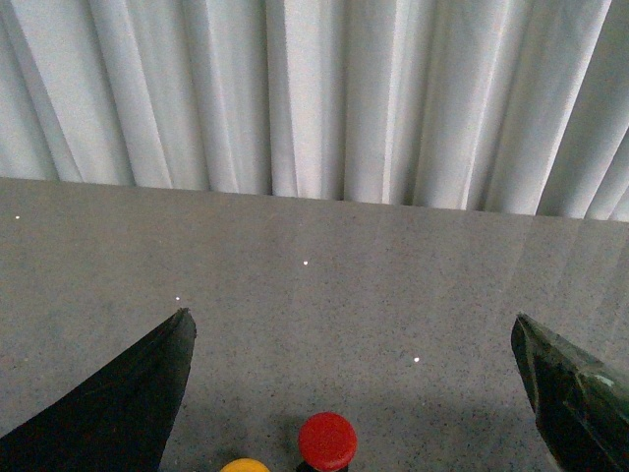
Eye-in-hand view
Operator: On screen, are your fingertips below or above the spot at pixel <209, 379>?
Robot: above
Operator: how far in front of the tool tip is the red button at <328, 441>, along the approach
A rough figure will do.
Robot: 7 centimetres
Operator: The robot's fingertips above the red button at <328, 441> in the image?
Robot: yes
